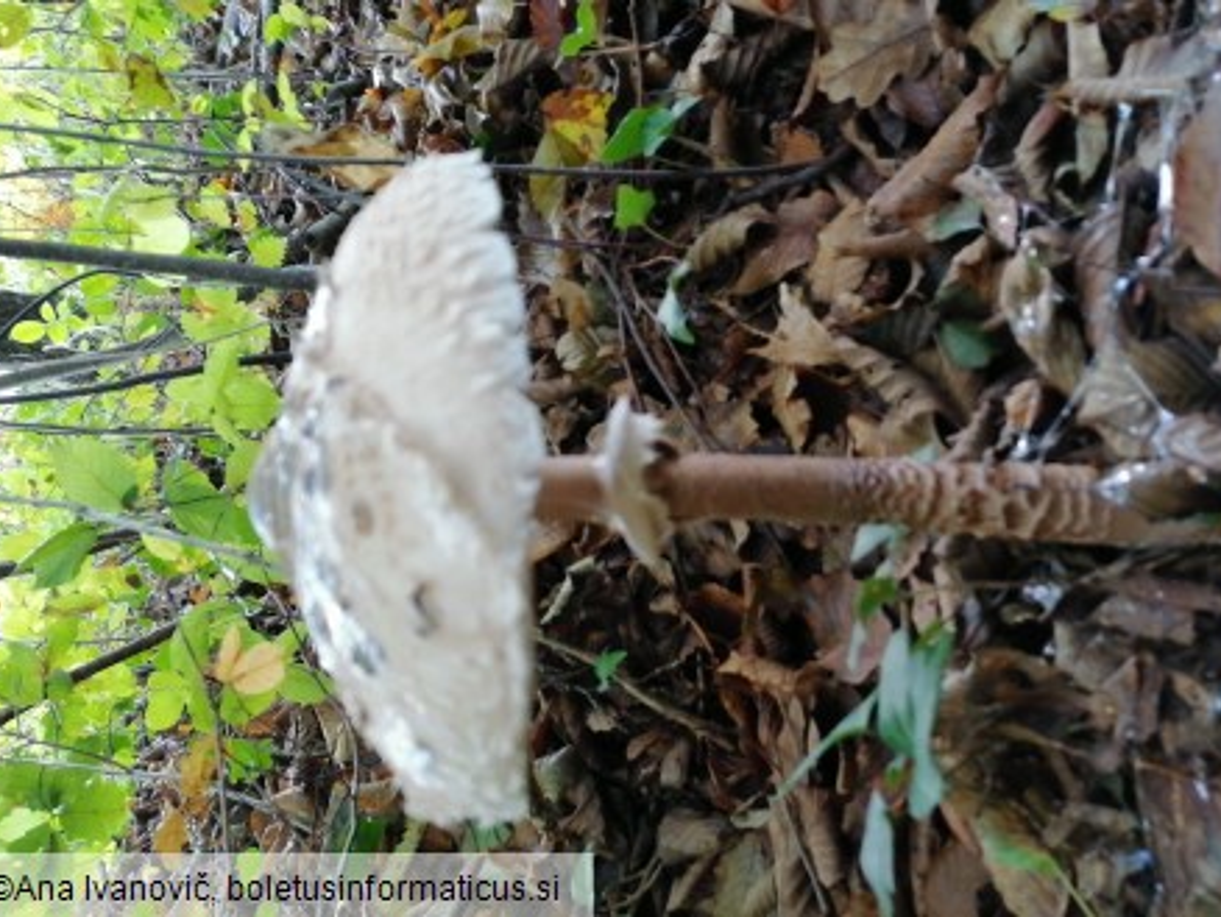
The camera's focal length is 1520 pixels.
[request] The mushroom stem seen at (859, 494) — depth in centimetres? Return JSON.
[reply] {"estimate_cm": 42.8}
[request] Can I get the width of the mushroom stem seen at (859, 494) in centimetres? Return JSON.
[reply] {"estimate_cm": 1.7}
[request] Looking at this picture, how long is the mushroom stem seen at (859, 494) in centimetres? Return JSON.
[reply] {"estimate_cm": 17.1}
